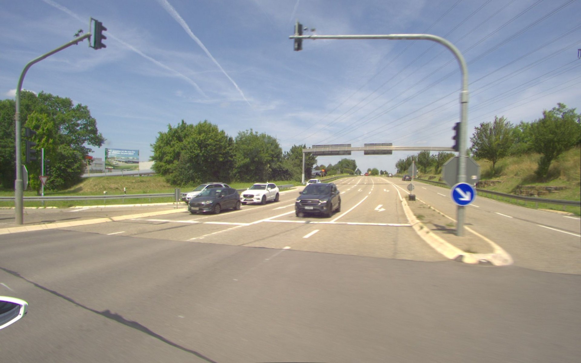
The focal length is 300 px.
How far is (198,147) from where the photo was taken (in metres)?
40.8

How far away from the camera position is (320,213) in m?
14.6

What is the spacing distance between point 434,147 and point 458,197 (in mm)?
47959

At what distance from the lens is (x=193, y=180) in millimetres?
40763

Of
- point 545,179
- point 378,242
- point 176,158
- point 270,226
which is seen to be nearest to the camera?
point 378,242

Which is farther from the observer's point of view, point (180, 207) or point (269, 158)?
point (269, 158)

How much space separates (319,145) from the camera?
57.8 m

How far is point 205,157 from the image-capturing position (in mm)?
41401

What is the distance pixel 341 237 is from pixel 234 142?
4116 centimetres

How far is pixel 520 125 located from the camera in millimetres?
46423

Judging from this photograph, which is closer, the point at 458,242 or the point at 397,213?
the point at 458,242

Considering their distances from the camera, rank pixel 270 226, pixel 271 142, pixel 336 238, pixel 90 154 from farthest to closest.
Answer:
pixel 271 142 → pixel 90 154 → pixel 270 226 → pixel 336 238

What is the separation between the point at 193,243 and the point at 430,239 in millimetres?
6635

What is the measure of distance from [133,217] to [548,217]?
71.5ft

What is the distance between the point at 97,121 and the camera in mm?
45769

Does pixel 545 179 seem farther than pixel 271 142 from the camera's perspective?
No

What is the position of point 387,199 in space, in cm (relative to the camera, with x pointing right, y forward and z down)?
(880, 2707, 107)

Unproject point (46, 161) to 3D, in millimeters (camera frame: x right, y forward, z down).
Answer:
(-23555, 28681, -2405)

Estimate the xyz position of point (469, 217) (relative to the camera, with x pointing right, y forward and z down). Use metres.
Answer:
(8.99, 14.97, 1.47)

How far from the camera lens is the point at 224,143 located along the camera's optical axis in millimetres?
44389

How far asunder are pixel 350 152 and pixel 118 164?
39.2 meters

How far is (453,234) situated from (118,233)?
10.5m

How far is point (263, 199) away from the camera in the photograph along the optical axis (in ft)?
76.2
